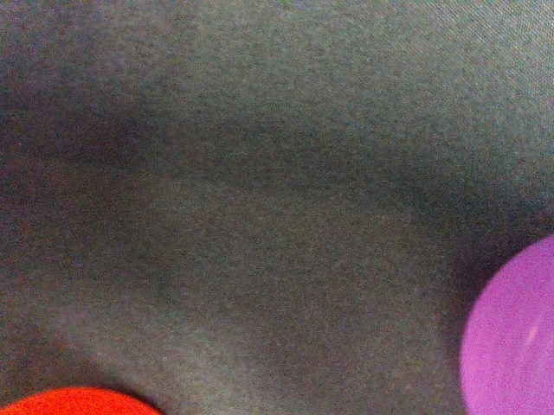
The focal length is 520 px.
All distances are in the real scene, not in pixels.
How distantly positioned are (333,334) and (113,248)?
0.174ft

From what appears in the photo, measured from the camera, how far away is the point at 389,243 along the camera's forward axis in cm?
11.8

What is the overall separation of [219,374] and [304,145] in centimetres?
5.5

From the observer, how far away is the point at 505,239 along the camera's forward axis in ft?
0.385

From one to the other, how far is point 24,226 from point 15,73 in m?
0.034

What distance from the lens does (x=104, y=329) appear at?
11.9 cm

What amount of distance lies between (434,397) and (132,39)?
4.11 inches

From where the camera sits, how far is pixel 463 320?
0.386 feet

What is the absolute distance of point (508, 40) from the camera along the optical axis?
0.117 meters

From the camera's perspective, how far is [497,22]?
0.117 meters

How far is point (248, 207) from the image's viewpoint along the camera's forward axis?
0.118 metres

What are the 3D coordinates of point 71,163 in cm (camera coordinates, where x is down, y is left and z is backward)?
(-1.0, 4.6, -11.9)

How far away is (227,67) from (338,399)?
79mm

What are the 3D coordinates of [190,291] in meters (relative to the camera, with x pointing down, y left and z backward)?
(0.019, 0.020, -0.119)

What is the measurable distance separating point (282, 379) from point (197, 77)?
0.232 ft

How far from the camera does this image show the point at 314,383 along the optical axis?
118 mm

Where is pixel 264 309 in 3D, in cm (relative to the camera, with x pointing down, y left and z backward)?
(2.3, 0.3, -11.8)

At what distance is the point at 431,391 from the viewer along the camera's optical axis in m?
0.118
